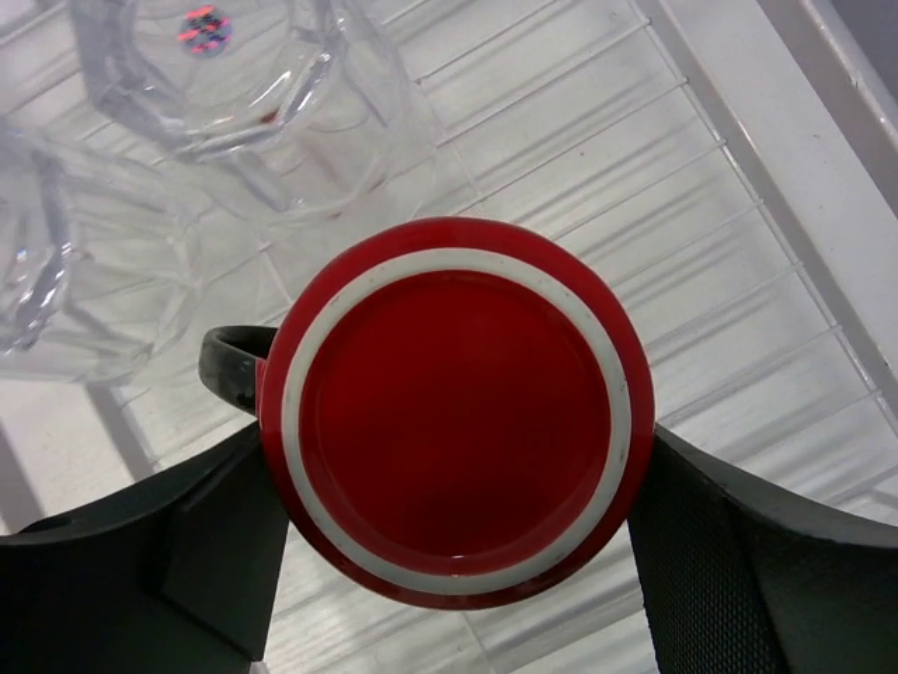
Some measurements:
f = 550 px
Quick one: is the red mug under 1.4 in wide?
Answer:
no
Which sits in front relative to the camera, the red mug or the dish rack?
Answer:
the red mug
